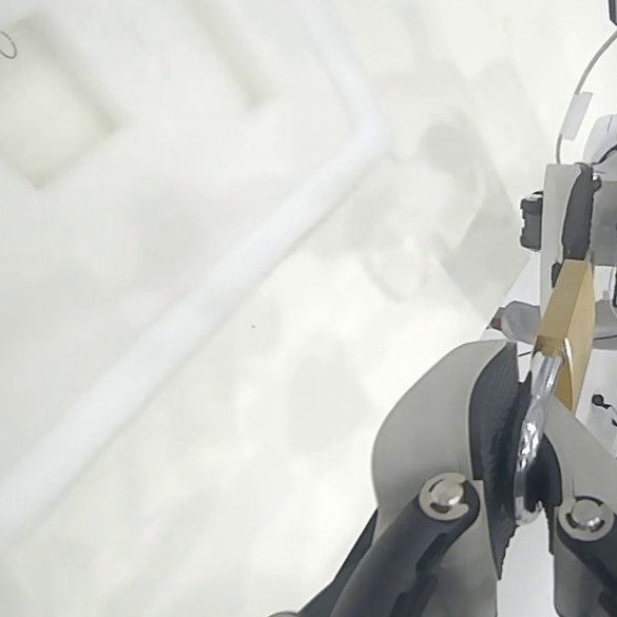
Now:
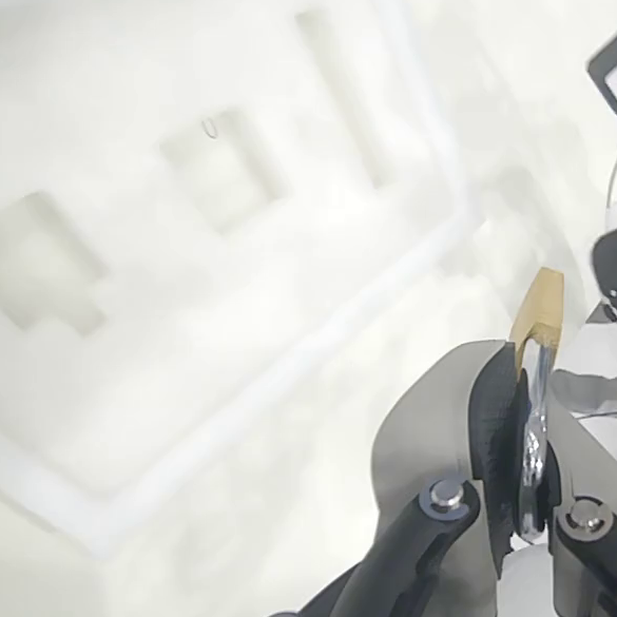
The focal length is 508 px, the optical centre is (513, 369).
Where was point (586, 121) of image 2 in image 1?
[514, 24]
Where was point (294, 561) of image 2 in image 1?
[223, 551]
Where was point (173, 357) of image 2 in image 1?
[4, 348]
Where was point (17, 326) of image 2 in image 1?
out of view
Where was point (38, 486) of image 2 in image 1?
out of view
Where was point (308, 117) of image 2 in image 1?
[143, 21]
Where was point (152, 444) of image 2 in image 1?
out of view
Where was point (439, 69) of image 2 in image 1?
out of view
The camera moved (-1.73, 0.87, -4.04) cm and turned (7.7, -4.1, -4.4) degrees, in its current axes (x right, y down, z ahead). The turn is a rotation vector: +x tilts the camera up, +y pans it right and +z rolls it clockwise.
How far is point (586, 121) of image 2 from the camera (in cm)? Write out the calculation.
Same point in image 1: (514, 24)
Lens distortion: too large to triangulate
Estimated depth ≈ 54.8 cm
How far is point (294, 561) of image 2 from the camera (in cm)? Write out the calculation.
Same point in image 1: (223, 551)
Lens distortion: too large to triangulate
Estimated depth ≈ 34.5 cm
